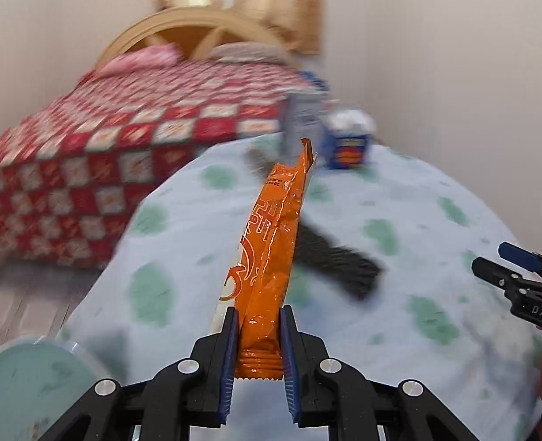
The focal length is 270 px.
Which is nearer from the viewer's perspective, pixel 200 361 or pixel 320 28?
pixel 200 361

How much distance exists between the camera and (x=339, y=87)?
238.2cm

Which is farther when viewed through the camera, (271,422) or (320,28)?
(320,28)

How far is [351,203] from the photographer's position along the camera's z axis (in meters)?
0.37

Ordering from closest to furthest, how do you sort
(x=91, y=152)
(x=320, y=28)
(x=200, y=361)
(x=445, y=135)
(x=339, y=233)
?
(x=200, y=361) < (x=339, y=233) < (x=91, y=152) < (x=445, y=135) < (x=320, y=28)

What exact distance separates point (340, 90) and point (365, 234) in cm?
251.5

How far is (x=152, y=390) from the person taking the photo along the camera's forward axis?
0.06 meters

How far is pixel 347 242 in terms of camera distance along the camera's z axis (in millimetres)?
303

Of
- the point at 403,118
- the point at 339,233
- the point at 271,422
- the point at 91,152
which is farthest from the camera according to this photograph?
the point at 403,118

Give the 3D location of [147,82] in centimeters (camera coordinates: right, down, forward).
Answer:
(-64.5, -75.8, 122.3)

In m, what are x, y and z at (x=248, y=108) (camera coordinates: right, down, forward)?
(-0.055, -0.296, 0.675)

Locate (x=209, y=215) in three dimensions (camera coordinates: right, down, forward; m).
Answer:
(-0.071, -0.007, 0.311)

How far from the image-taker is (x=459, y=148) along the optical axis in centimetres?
121.7

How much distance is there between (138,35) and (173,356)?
2719mm

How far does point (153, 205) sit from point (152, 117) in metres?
0.43

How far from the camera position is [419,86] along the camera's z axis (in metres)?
1.50

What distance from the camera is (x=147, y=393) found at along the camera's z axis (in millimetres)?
56

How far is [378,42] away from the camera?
74.87 inches

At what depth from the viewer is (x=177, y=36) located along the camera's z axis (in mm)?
1930

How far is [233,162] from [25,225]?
851 mm

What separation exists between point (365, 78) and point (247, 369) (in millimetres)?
2801

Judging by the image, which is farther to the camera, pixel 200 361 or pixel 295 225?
pixel 295 225

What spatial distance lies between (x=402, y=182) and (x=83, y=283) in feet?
3.73
